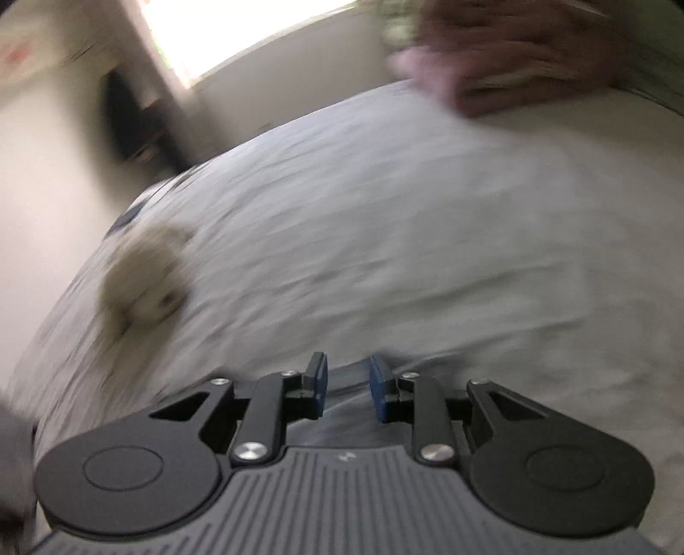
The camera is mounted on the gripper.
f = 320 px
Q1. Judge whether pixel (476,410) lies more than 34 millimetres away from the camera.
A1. yep

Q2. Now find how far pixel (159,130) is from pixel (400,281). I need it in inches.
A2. about 92.0 inches

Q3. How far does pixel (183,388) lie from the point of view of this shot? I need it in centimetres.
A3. about 29.0 centimetres

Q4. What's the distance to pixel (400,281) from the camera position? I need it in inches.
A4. about 11.1 inches

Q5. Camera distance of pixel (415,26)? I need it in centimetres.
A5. about 47.2 centimetres

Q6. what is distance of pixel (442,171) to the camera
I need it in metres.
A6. about 0.391 metres

